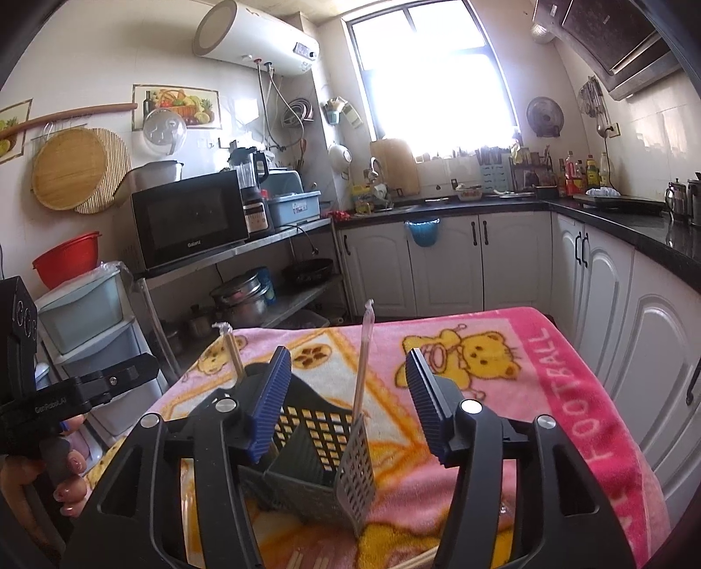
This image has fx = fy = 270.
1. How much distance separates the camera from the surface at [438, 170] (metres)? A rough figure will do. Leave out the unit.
1.74
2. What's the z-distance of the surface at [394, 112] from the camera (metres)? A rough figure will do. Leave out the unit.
1.78
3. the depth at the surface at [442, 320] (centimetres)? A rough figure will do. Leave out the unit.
56
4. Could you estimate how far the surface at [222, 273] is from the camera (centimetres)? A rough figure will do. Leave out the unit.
131
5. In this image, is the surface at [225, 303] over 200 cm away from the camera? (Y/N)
N.
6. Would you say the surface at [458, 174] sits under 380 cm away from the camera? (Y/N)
Y.
